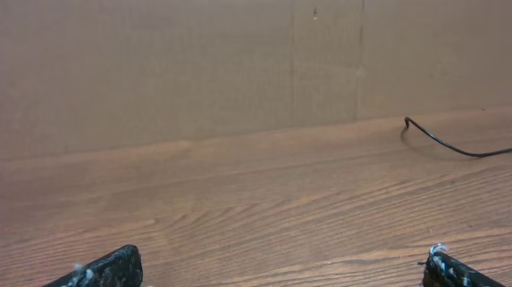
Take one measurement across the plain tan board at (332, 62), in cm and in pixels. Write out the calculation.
Real size: about 14.1 cm
Edges: (293, 62), (358, 62)
Size in pixels = 358 - 293 = 65 px
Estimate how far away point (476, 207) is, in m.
0.383
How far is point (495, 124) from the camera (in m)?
0.623
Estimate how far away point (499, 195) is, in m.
0.405
